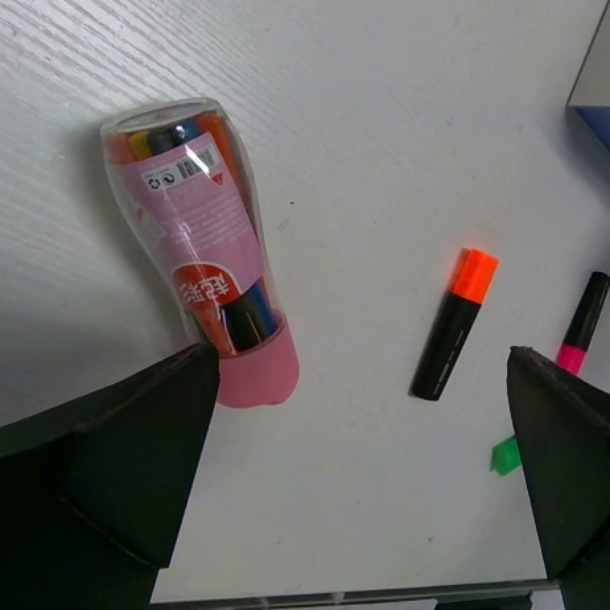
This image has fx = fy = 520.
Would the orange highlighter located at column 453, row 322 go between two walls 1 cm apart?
nope
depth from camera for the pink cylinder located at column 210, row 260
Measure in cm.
18.8 cm
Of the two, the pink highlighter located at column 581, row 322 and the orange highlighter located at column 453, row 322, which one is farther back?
the pink highlighter
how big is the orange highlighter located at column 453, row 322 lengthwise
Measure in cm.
10.5 cm
